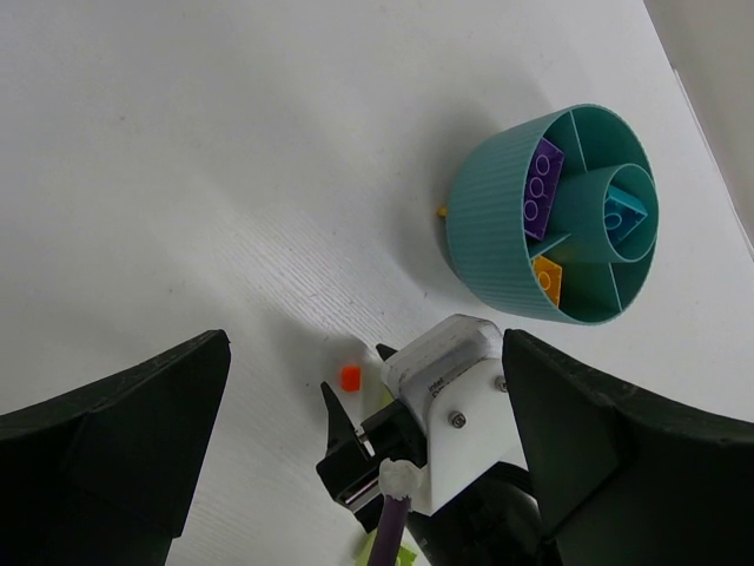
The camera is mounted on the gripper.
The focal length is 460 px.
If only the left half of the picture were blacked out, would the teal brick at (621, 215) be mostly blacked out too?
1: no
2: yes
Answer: 1
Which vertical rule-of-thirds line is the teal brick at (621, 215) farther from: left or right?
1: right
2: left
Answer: 2
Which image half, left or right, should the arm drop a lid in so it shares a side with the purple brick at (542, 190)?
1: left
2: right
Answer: 2
